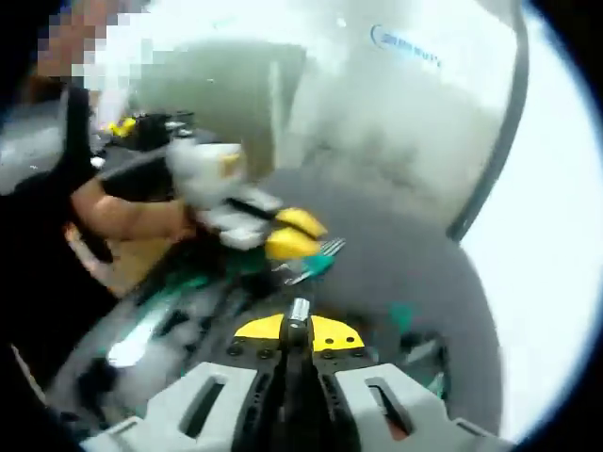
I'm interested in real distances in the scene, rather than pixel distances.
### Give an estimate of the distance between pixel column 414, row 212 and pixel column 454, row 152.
It's about 27.8 centimeters.

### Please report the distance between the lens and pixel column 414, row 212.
Around 65.9 centimeters.

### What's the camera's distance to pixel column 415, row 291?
Somewhere near 30.2 centimeters.

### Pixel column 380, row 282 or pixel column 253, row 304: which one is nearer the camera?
The nearer one is pixel column 253, row 304.

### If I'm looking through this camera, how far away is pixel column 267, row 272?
Looks like 22.4 centimeters.

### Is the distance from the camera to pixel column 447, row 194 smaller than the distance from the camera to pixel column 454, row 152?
nope

